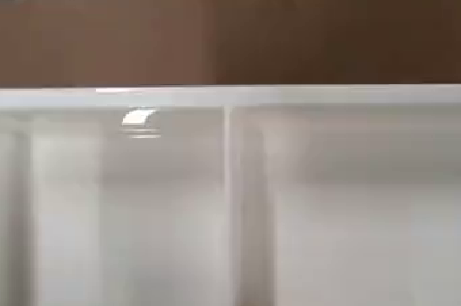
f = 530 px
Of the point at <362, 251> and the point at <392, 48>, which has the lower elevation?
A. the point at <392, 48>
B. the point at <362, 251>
A
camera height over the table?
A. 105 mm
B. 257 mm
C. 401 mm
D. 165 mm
C
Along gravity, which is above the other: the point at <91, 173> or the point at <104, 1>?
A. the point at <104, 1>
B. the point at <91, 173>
B
